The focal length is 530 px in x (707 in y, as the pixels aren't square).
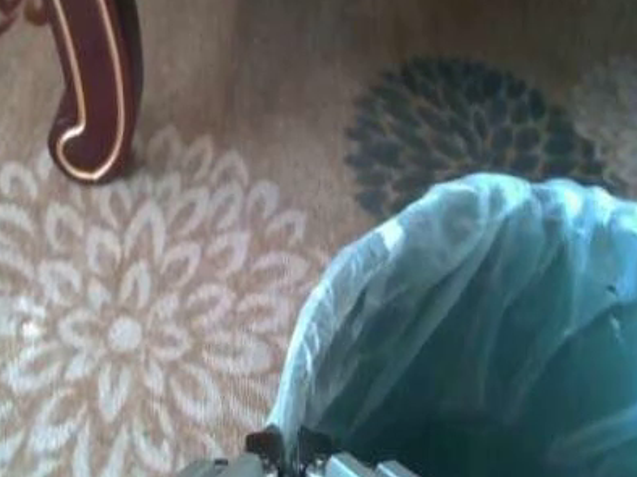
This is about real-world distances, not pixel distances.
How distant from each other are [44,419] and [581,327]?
0.434 m

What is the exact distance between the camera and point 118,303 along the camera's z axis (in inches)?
20.79

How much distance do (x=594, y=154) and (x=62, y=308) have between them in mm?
711

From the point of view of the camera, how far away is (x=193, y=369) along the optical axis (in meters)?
0.507

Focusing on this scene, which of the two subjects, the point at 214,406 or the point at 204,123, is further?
the point at 204,123

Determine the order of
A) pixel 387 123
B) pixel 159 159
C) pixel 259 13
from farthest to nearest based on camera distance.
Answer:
1. pixel 259 13
2. pixel 387 123
3. pixel 159 159

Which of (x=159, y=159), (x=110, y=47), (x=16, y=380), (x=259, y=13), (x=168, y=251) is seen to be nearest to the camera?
(x=16, y=380)

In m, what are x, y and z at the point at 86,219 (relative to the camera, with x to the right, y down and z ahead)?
(-0.266, -0.017, 0.575)

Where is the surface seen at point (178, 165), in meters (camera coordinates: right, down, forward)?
(-0.175, -0.068, 0.638)

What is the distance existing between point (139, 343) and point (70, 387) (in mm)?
73

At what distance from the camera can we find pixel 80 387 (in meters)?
0.476

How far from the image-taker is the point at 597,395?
0.922 feet

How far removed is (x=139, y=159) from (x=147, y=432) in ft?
0.907

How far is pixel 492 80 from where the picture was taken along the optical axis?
83.7cm

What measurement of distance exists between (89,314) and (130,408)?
0.305 feet

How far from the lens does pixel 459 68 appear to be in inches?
32.97

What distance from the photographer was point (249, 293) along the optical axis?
0.562 m

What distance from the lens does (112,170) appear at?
596mm

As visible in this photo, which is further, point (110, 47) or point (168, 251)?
point (168, 251)

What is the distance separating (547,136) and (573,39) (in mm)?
238

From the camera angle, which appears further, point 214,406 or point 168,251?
point 168,251

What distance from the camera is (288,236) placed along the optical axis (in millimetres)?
610

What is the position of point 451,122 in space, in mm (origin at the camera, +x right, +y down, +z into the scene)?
(183, -122, 768)
